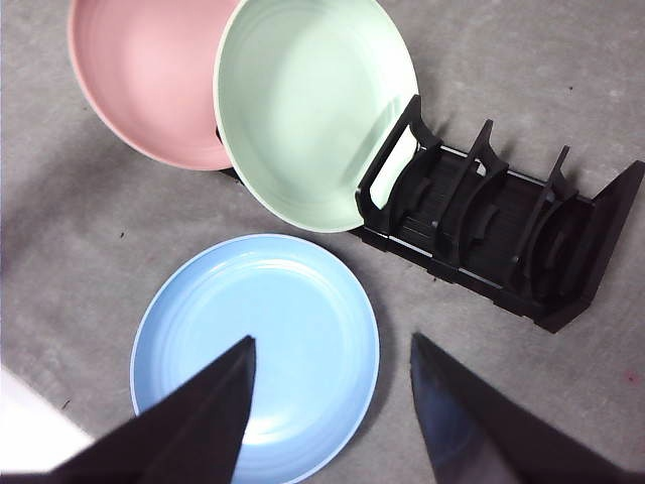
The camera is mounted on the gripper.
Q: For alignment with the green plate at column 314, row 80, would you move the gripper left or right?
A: From what I can see, left.
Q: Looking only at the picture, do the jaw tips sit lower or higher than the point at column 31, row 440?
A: In the picture, the jaw tips appear higher than the point at column 31, row 440.
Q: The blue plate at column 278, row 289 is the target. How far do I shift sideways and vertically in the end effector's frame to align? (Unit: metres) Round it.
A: To center the blue plate at column 278, row 289 on the tool axis, the gripper moves 0.05 metres to the left and 0.11 metres down.
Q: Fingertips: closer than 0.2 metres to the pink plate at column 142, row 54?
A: nope
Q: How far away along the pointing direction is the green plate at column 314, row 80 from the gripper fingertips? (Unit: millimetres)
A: 302 millimetres ahead.
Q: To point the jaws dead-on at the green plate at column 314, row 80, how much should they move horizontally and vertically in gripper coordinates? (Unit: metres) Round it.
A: Move 0.01 metres to the left and 0.06 metres up.
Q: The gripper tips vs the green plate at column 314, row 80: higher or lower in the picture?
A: In the picture, the gripper tips appear lower than the green plate at column 314, row 80.
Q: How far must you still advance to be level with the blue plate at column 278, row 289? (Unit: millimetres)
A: About 249 millimetres along the axis.
